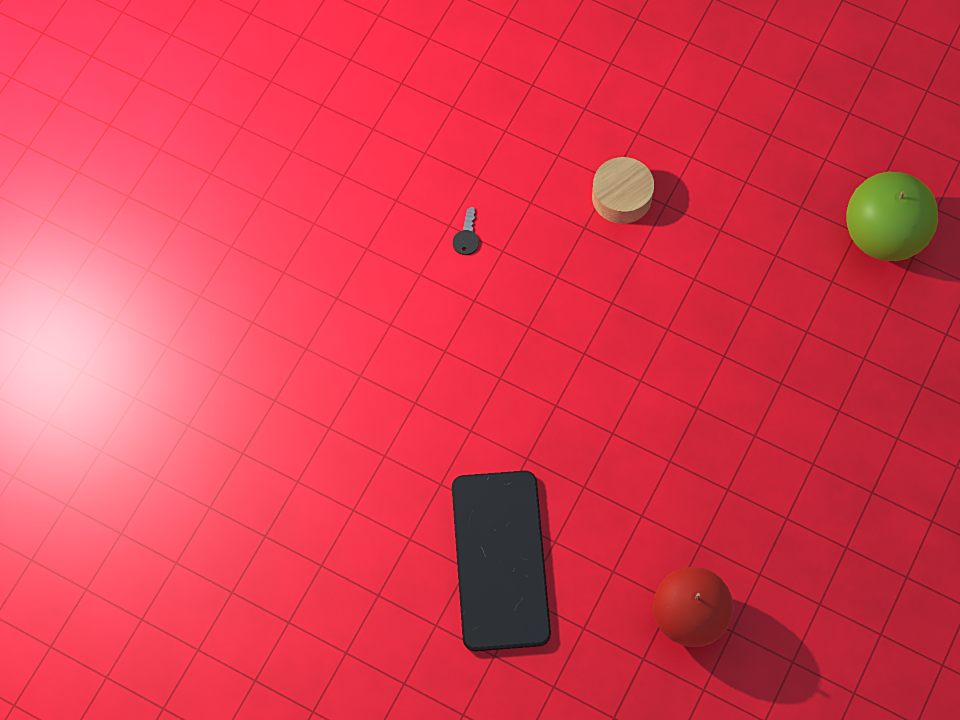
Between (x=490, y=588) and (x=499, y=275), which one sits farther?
(x=499, y=275)

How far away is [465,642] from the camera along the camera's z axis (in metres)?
1.42

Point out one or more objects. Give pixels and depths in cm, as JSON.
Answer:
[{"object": "phone", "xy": [500, 561], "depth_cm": 144.7}]

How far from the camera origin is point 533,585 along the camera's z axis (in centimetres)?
144.0

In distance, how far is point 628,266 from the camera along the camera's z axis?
5.092 feet

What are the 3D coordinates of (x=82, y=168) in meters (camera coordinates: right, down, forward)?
(-0.356, -0.171, 1.593)

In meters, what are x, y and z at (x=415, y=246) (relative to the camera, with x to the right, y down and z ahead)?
(-0.057, -0.100, 1.561)

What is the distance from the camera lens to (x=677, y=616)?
1384mm

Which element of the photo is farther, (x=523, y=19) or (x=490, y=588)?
(x=523, y=19)

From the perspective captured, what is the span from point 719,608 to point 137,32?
2.467 ft

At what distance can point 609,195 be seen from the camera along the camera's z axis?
1551mm

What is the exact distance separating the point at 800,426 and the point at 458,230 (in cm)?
34.2

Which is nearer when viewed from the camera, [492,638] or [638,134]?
[492,638]

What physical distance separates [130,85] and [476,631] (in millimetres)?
598

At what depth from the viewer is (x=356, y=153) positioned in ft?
5.24

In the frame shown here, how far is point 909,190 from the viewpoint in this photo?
149.8cm

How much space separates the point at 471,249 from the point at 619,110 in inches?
7.59

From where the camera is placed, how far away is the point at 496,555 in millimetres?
1449
